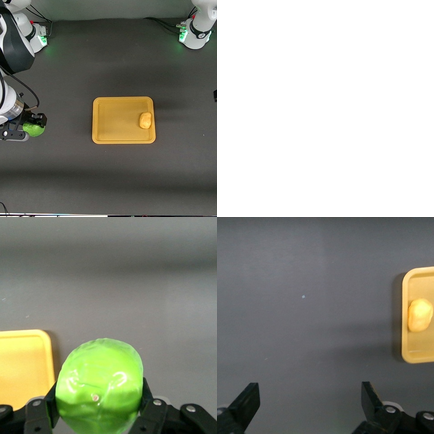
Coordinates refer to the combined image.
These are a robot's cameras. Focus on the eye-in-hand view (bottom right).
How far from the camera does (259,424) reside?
1.882 ft

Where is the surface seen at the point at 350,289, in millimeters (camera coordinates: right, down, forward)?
(69, -98, 489)

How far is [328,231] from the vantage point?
0.46 metres

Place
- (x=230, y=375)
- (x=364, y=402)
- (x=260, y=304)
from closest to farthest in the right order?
(x=364, y=402), (x=260, y=304), (x=230, y=375)

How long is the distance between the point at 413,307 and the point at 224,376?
59.1 cm

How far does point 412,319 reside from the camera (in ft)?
1.53

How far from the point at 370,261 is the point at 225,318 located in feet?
1.45

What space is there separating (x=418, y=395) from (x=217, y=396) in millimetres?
645

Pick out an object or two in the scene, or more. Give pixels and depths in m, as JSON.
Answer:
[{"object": "tray", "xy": [411, 355], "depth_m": 0.521}]

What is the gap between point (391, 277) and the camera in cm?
48.5

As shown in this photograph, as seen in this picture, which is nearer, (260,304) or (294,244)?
(294,244)

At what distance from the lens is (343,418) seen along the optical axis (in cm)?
57.5

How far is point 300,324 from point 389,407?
0.41 m

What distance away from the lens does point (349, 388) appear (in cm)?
55.3

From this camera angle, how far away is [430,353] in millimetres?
525

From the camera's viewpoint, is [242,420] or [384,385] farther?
[384,385]

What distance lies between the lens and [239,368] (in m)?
0.53

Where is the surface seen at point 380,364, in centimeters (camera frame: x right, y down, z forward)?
(16.9, 11.8, 53.8)
